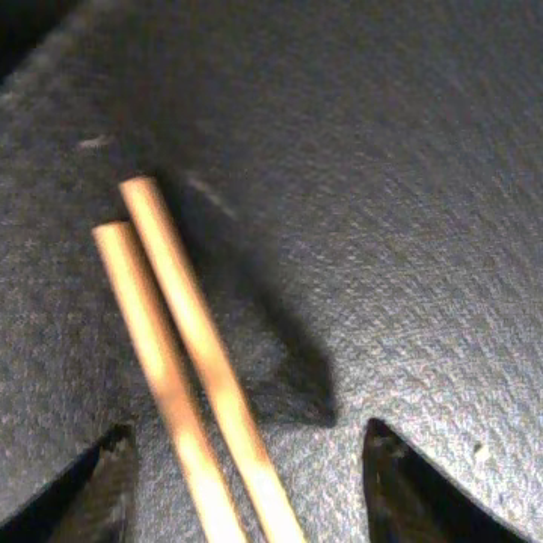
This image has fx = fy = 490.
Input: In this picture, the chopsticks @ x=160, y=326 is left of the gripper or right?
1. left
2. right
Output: 1
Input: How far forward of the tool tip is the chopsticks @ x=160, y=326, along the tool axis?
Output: 6 mm
